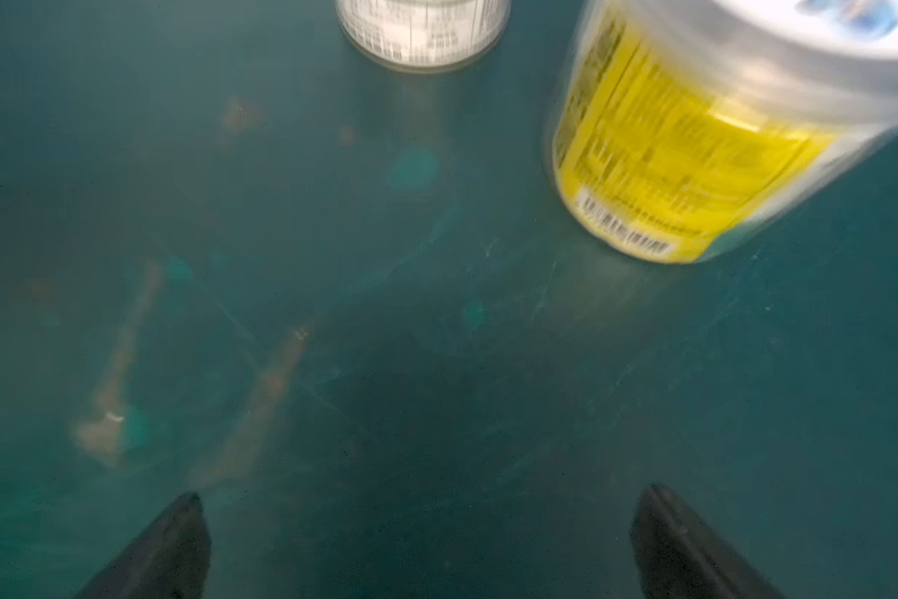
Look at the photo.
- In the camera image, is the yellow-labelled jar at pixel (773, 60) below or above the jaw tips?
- Above
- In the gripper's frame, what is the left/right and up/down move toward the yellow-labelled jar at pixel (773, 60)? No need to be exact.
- Right 7cm, then up 7cm
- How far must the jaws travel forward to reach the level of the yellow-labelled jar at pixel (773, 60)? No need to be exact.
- 5cm
